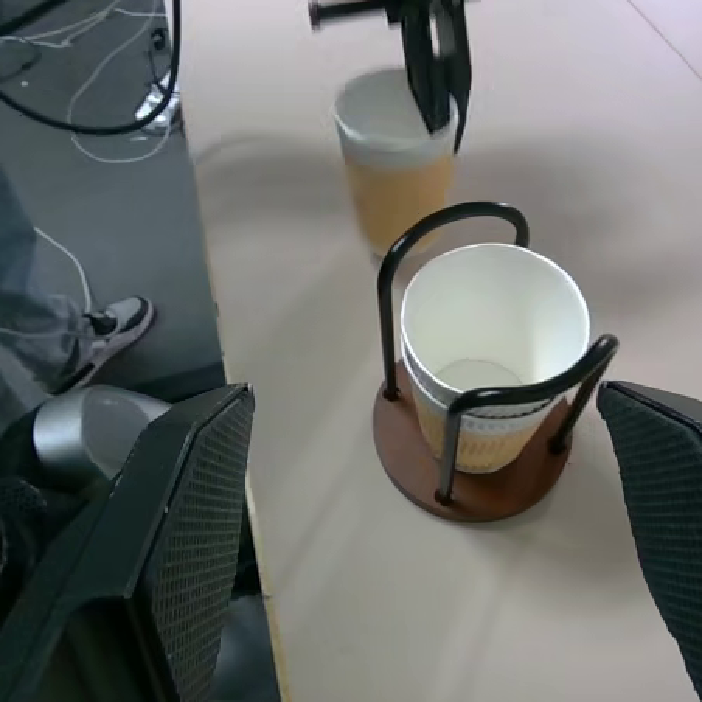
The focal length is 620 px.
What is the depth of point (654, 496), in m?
0.087
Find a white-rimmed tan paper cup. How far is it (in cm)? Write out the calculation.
Position in the image: (398, 166)
Endpoints: (346, 169), (454, 145)
Span in pixels = sqrt((454 - 346)**2 + (169 - 145)**2) = 111 px
Actual span ~ 5.9 cm
Distance = focal length * actual span / span in pixels = 620 * 5.9 / 111 = 33.0 cm
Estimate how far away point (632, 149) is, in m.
0.431
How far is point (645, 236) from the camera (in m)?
0.387
